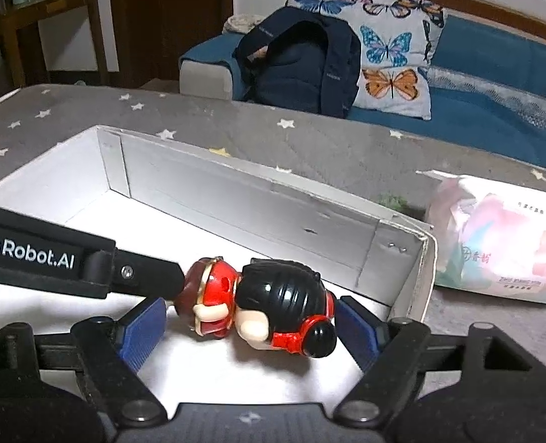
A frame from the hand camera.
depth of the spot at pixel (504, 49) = 134.5 cm
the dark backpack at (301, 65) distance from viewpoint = 116.2 cm
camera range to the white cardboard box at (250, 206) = 26.0 cm
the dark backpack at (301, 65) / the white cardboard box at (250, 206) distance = 103.9 cm
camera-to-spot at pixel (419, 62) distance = 135.5 cm
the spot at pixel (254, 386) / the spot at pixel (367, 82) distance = 134.4 cm
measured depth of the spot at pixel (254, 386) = 20.2 cm
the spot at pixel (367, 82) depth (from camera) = 132.9 cm
